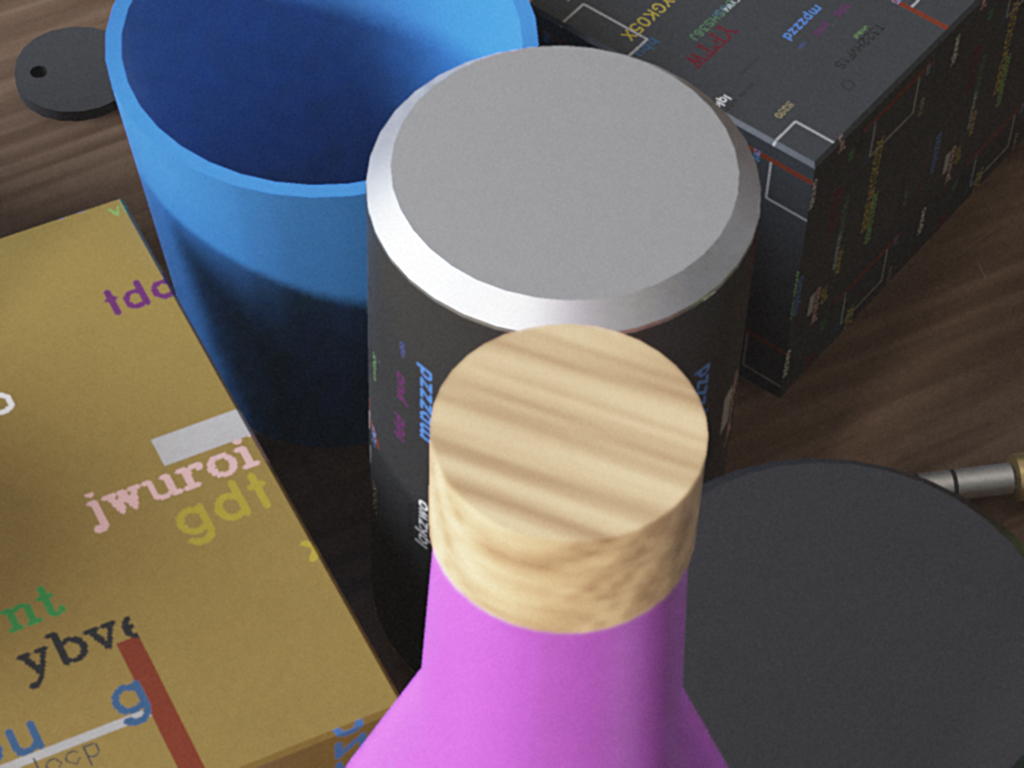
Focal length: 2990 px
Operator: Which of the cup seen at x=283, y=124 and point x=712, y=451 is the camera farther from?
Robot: cup seen at x=283, y=124
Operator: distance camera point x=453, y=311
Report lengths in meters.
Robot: 0.484
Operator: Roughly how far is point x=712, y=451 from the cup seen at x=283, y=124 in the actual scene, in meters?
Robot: 0.141
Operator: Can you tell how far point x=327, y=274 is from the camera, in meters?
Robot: 0.559
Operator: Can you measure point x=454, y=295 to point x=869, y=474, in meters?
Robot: 0.072
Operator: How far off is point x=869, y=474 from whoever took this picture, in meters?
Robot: 0.474
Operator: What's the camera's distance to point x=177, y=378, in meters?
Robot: 0.532
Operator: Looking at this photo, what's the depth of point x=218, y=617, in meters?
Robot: 0.500
